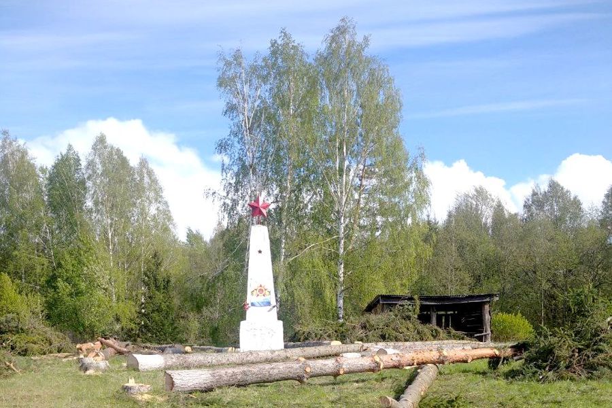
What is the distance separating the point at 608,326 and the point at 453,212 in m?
47.8

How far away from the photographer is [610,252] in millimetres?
34406

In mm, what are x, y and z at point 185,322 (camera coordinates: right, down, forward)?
(-6167, 6097, 33500)

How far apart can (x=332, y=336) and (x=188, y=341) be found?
13.9 metres

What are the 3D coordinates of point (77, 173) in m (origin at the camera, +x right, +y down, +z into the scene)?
(-14.23, -1.88, 40.53)

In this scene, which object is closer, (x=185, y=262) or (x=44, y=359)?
(x=44, y=359)

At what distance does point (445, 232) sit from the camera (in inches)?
1647

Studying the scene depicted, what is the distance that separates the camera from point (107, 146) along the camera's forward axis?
41.1 meters

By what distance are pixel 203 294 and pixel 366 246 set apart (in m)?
7.72

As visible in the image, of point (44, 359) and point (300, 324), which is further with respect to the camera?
point (300, 324)

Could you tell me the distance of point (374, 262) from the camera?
28109 mm

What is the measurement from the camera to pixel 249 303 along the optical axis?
2002cm

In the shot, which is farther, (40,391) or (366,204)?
(366,204)

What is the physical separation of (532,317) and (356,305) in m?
12.4

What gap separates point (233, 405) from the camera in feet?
32.4

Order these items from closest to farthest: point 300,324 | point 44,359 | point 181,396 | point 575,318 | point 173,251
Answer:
point 181,396 → point 575,318 → point 44,359 → point 300,324 → point 173,251

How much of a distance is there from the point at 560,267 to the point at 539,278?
1200 mm

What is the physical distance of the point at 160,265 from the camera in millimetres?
32688

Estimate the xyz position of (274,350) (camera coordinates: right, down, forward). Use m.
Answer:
(-0.76, 3.51, 15.59)

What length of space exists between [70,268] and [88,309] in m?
2.47

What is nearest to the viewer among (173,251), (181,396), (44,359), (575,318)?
(181,396)

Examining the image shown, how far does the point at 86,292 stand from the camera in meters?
35.5

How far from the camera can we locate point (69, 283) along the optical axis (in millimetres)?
35906
